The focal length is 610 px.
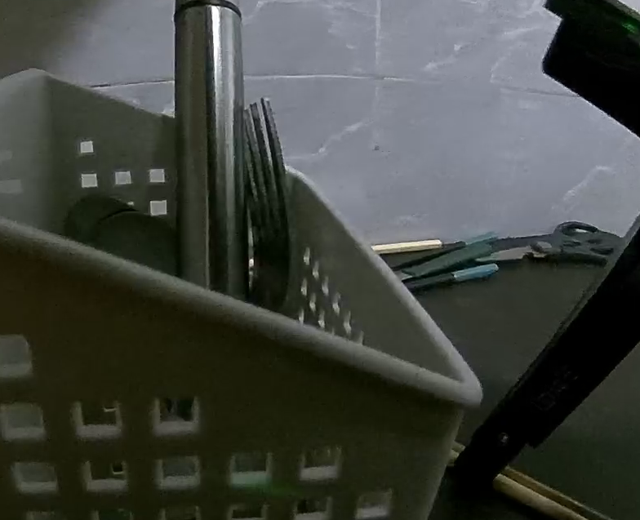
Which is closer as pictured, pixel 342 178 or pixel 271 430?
pixel 271 430

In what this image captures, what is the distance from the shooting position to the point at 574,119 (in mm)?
550

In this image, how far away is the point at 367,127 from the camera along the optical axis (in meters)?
0.46

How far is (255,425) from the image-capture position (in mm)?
73

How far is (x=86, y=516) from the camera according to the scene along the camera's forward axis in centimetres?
7.5

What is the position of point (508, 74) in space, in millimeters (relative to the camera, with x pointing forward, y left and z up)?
(496, -166, 162)

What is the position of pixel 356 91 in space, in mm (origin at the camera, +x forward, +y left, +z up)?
(443, -30, 125)

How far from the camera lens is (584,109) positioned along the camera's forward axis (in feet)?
1.81

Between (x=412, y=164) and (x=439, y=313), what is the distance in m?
0.14

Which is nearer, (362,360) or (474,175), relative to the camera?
(362,360)

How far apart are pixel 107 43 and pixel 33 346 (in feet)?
1.11

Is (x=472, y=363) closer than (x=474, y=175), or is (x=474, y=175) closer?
(x=472, y=363)

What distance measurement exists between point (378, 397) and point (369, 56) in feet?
1.32

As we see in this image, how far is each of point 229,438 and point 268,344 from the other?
0.01 meters

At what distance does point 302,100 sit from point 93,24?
0.503 ft

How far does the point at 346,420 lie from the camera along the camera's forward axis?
74mm

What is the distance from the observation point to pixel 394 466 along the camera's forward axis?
78 mm

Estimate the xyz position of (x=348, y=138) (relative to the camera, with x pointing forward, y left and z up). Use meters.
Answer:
(0.456, -0.024, 0.092)

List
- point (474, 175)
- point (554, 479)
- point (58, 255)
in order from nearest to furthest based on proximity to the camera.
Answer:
point (58, 255)
point (554, 479)
point (474, 175)

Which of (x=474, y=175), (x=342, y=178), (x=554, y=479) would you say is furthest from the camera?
(x=474, y=175)

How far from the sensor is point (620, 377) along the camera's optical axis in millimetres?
359

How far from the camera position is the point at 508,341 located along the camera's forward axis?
38.5 centimetres

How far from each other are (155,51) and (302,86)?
107mm
